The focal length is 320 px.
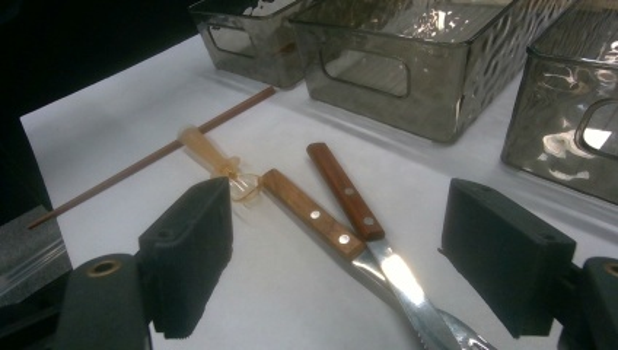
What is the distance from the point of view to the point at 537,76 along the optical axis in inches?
6.24

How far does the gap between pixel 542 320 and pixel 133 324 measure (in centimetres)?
8.1

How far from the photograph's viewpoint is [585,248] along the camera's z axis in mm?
161

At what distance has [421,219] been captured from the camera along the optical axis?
0.631 feet

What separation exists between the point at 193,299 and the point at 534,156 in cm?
20.1

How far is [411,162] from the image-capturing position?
0.227 metres

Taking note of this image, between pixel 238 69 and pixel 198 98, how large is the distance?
0.190ft

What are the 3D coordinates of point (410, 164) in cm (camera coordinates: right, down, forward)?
(7.3, -0.8, 22.6)

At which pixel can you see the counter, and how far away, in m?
(110, 124), 0.366 m

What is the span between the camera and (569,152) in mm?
170

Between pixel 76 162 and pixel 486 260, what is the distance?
37.3 centimetres

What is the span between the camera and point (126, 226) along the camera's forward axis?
0.241 meters

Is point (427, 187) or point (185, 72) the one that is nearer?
point (427, 187)

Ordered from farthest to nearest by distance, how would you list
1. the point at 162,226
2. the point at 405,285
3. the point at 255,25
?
1. the point at 255,25
2. the point at 405,285
3. the point at 162,226

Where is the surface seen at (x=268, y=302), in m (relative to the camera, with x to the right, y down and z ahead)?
(-0.022, 0.071, 0.175)

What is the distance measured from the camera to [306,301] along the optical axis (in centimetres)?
17.1

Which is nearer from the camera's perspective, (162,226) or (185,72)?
(162,226)

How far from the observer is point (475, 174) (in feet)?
0.682
